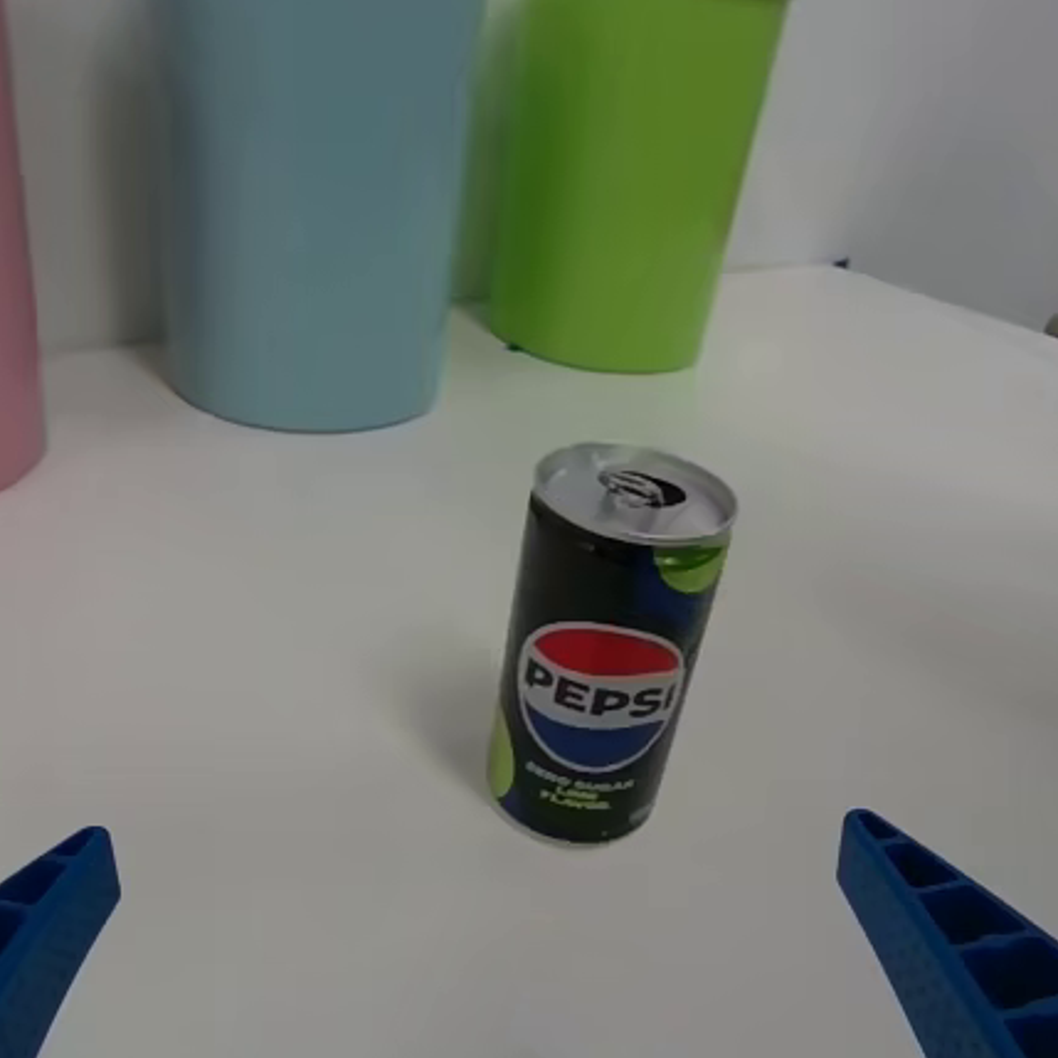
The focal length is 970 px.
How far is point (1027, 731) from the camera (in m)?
0.346
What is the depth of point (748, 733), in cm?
33.0
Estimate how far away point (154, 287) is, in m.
0.569
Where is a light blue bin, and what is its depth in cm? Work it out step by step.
Position in the image: (316, 117)
Edge pixels: (165, 156), (456, 191)
Size in the image = √((456 - 165)² + (191 - 156)²) = 293 px
True size ≈ 13.8 cm
Distance = focal length × true size / size in the image = 970 × 13.8 / 293 = 45.7 cm
